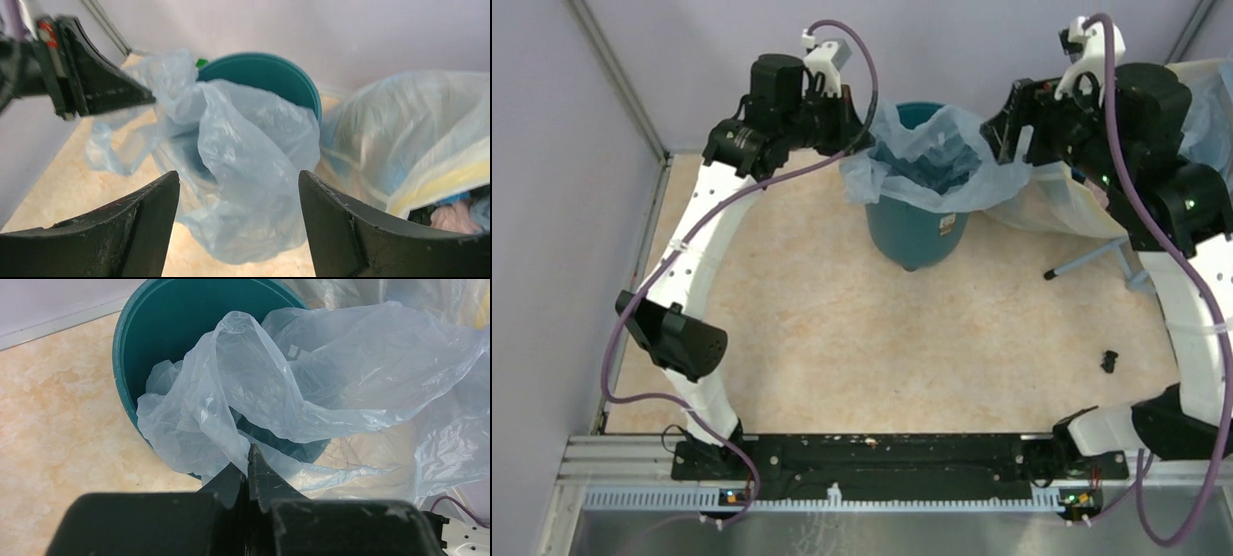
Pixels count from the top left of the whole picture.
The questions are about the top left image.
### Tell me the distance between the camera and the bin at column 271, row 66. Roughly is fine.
About 17 inches.

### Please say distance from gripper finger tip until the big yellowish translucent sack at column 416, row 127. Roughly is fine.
About 10 inches.

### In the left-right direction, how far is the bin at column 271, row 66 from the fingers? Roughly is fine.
Right by 2 inches.

